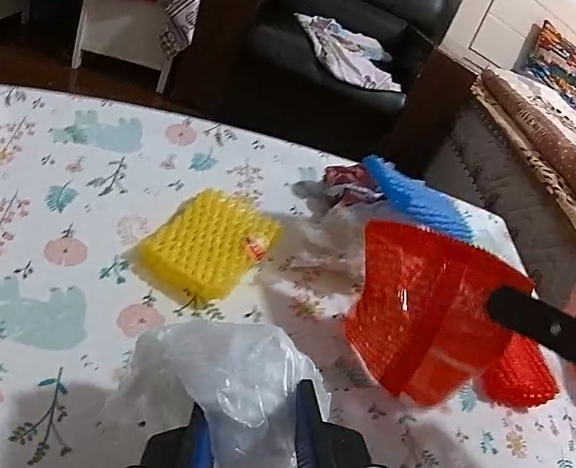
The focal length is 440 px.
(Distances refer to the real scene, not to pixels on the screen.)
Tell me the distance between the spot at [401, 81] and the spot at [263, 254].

about 135.0 cm

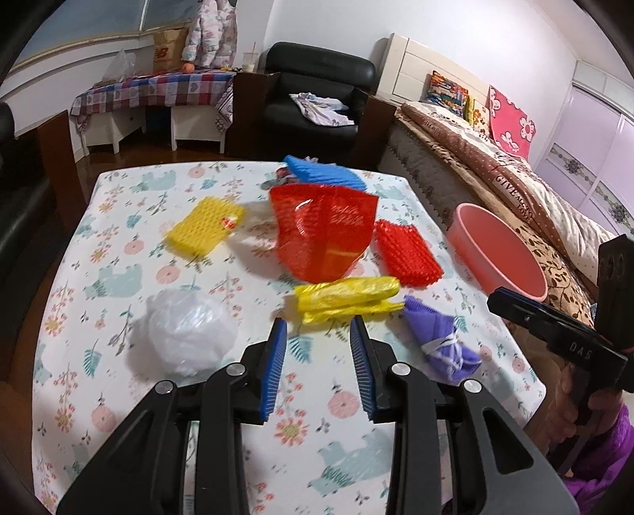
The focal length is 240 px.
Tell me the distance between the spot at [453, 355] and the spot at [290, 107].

about 137.4 cm

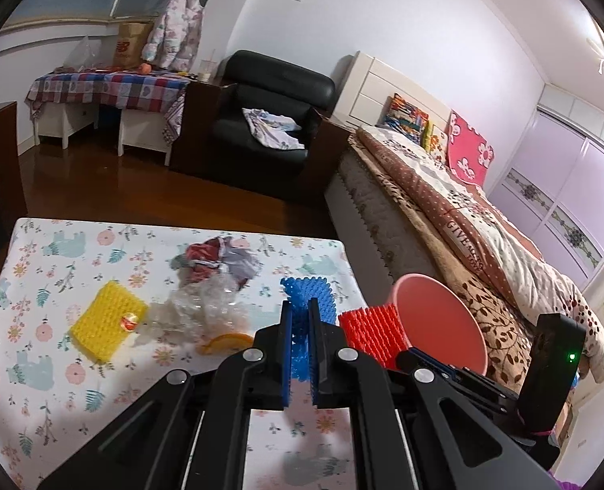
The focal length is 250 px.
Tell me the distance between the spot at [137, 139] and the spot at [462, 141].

about 260.7 cm

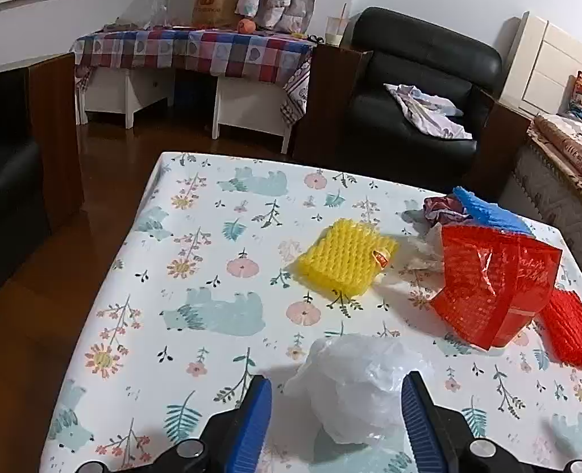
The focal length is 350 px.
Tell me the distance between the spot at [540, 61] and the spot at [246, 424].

about 214.0 cm

